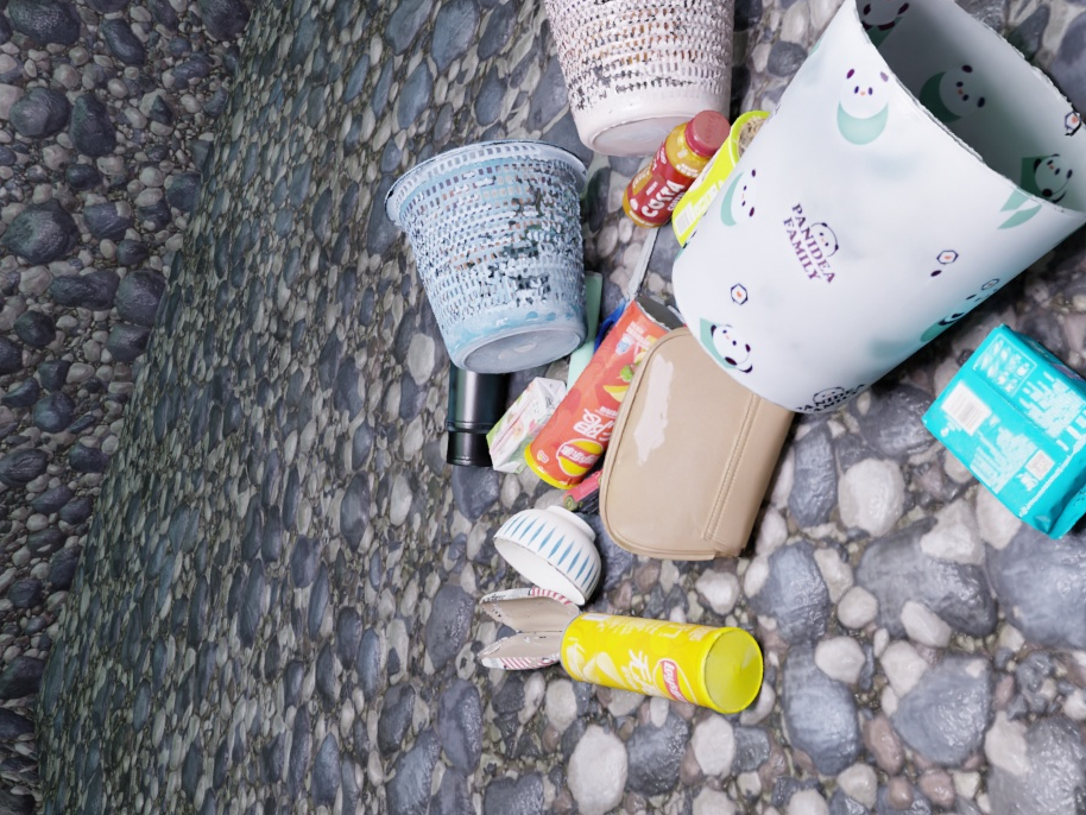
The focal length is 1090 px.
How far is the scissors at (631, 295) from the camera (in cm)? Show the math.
Edge pixels: (660, 228), (597, 349)
True size across the line of sight ≈ 14.8 cm
Size in the image = √((660 − 597)² + (349 − 228)²) = 136 px
Depth = focal length × true size ÷ size in the image = 1090 × 14.8 ÷ 136 = 118.6 cm
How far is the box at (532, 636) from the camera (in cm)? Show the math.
Edge pixels: (481, 609), (580, 609)
True size across the line of sight ≈ 10.6 cm
Size in the image = 580 − 481 = 99 px
Depth = focal length × true size ÷ size in the image = 1090 × 10.6 ÷ 99 = 116.7 cm
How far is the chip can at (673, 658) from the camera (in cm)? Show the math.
Edge pixels: (562, 637), (763, 677)
True size across the line of sight ≈ 18.7 cm
Size in the image = √((763 − 562)² + (677 − 637)²) = 205 px
Depth = focal length × true size ÷ size in the image = 1090 × 18.7 ÷ 205 = 99.4 cm
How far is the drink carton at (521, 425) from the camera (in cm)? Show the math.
Edge pixels: (546, 377), (495, 470)
True size across the line of sight ≈ 12.3 cm
Size in the image = √((546 − 495)² + (470 − 377)²) = 106 px
Depth = focal length × true size ÷ size in the image = 1090 × 12.3 ÷ 106 = 126.5 cm
